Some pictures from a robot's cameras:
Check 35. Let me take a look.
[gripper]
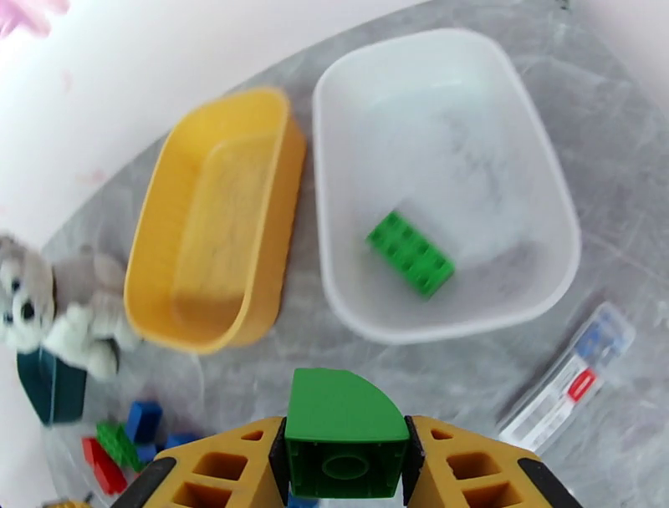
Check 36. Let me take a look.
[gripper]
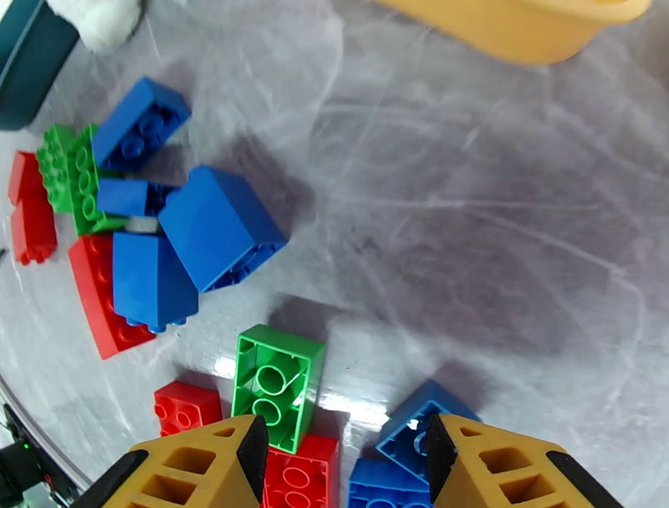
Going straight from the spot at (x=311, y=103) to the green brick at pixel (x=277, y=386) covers 12.1 centimetres.
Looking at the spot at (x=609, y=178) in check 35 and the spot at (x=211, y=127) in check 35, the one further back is the spot at (x=211, y=127) in check 35.
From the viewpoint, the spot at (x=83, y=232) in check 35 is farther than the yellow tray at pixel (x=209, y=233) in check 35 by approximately 13.0 centimetres.
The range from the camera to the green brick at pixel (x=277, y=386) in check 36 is 13.6 centimetres.
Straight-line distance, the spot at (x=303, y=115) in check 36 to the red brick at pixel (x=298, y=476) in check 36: 16.1 centimetres.
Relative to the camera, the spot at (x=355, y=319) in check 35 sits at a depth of 20.7 centimetres.
